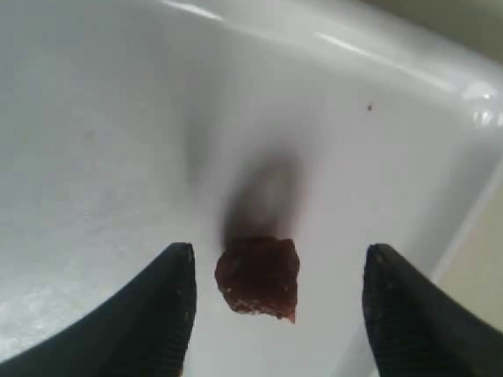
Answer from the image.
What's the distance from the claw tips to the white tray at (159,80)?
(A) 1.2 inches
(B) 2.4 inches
B

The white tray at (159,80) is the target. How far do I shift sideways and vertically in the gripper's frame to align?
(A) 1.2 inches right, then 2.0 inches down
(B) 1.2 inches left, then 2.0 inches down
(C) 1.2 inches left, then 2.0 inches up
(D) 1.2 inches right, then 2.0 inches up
C

